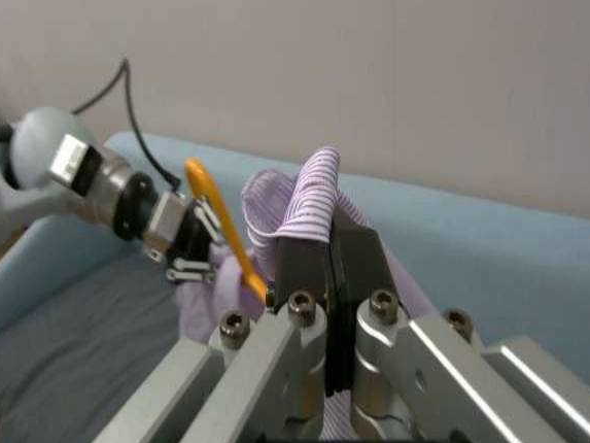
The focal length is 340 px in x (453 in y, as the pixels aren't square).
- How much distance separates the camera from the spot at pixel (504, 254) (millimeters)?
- 591 mm
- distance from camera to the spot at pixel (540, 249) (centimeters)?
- 56.5 cm
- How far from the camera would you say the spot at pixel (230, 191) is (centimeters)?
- 94.4 cm
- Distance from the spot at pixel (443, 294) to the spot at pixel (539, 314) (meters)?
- 0.156 m
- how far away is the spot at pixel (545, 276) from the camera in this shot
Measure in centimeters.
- 55.3 cm
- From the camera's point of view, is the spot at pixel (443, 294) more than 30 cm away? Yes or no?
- yes
